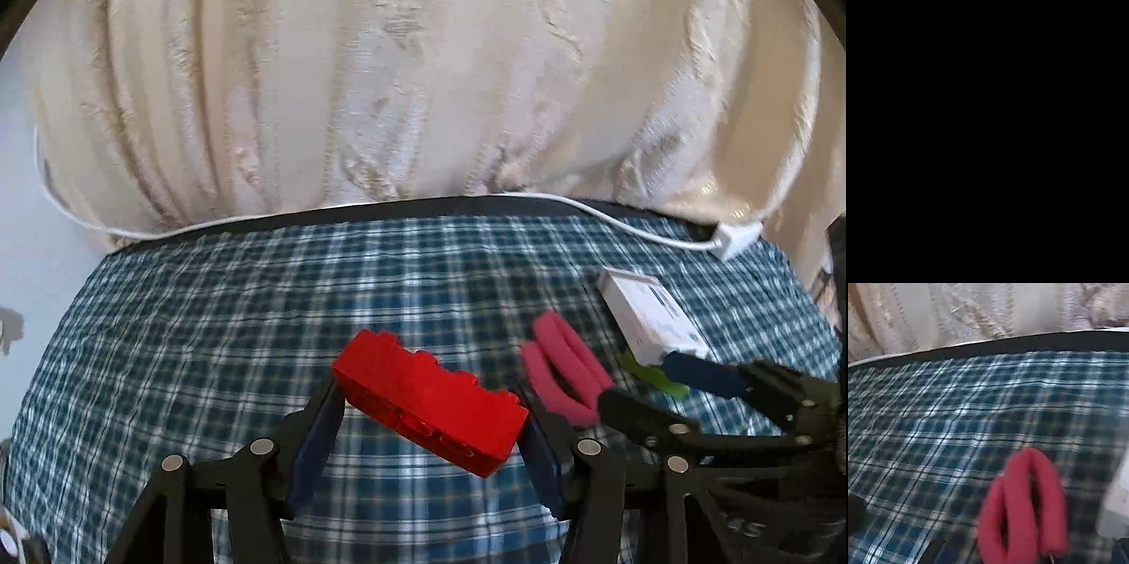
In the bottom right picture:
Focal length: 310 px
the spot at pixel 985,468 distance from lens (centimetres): 22.7
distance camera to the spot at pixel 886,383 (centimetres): 41.8
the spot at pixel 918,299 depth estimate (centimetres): 38.5
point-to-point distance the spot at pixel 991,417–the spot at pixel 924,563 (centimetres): 18.8
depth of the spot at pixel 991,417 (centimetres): 27.2
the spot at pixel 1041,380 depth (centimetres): 29.2
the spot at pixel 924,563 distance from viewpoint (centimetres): 9.2
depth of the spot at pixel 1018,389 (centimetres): 29.2
